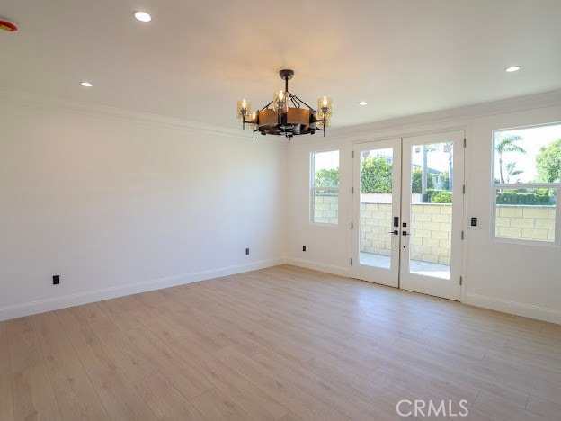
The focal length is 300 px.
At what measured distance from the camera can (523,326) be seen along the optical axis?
3.34m

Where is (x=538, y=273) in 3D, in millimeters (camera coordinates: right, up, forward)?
(2982, -721, 3486)

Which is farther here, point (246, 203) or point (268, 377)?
point (246, 203)

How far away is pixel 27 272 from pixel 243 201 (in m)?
3.19

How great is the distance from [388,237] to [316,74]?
2917mm

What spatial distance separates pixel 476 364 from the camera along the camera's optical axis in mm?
2580

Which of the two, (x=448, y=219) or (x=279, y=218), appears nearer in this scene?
(x=448, y=219)

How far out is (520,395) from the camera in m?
2.19

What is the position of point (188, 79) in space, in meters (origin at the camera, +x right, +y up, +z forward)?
(-0.91, 1.30, 3.00)

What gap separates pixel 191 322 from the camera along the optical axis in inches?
135

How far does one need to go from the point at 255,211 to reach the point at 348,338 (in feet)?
10.6

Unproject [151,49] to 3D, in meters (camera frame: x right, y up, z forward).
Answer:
(-1.02, 1.27, 2.39)

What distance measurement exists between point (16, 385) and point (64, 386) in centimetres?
36

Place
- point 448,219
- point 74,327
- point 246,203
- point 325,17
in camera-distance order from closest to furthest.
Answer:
point 325,17 < point 74,327 < point 448,219 < point 246,203

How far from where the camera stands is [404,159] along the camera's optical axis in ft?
14.9

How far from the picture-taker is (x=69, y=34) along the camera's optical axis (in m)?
2.18

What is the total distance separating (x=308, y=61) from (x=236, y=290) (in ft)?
10.8

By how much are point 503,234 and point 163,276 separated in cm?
470

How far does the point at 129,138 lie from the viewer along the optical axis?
4.25 meters

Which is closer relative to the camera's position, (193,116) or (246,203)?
(193,116)

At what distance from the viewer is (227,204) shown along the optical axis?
5359 mm

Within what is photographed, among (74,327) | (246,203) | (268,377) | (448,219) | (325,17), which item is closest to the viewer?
(325,17)

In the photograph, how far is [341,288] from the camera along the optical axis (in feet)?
15.3
